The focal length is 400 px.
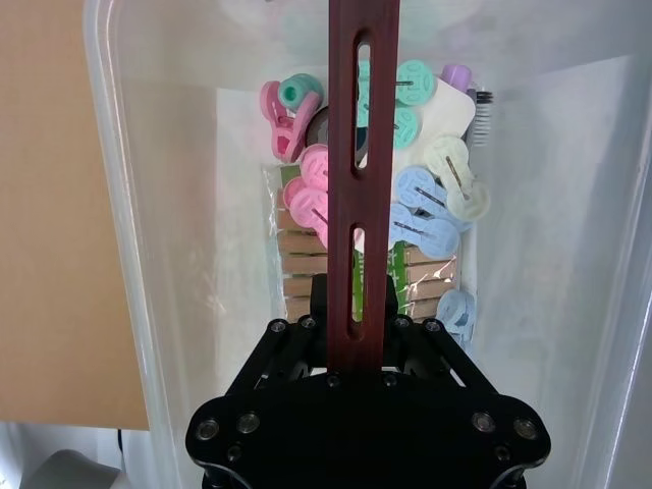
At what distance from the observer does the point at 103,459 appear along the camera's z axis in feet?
1.934

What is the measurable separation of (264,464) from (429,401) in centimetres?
4.9

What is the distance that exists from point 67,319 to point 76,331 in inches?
0.59

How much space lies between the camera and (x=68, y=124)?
340mm

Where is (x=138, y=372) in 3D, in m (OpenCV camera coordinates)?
(-0.192, 0.131, 0.409)

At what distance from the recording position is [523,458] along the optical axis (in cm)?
10.1

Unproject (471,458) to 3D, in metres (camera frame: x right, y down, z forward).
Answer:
(0.037, 0.054, 0.101)

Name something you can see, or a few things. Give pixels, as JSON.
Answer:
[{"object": "bar", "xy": [363, 182]}]

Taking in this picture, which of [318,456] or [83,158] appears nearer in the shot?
[318,456]

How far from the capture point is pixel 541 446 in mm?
104

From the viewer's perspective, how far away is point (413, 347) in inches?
5.73

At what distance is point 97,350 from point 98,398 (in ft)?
0.188

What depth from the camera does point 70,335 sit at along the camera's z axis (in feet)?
1.307

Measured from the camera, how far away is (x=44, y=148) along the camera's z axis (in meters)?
0.346

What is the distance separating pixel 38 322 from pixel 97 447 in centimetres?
29.5

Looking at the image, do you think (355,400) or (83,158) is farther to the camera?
(83,158)

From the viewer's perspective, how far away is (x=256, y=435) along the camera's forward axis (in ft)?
0.351
